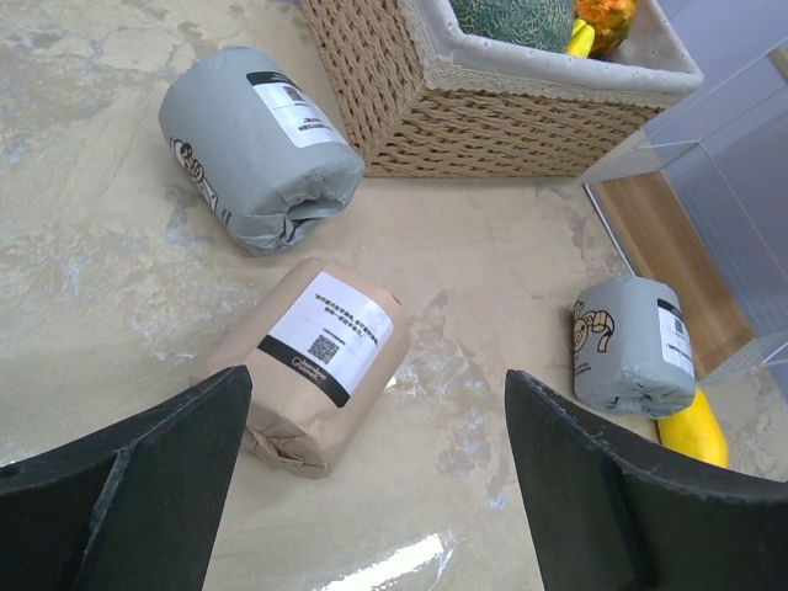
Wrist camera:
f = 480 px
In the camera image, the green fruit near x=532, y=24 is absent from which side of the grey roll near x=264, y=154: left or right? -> left
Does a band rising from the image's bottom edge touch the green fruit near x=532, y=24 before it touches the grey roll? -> no
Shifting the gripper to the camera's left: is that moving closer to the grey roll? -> yes
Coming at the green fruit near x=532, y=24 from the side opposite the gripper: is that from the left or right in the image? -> right
